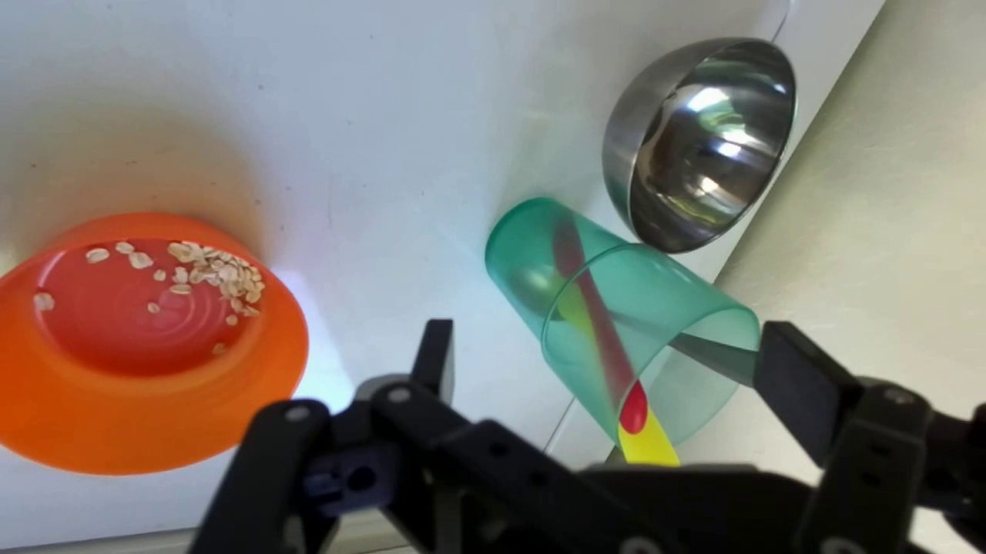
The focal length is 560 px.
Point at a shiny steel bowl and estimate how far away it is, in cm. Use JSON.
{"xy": [703, 112], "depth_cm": 32.6}
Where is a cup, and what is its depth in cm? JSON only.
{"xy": [607, 301], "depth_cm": 25.9}
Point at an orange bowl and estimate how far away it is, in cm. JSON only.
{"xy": [125, 402], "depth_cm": 26.5}
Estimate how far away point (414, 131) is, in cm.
28.0
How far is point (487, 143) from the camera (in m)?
0.303
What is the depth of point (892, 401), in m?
0.113
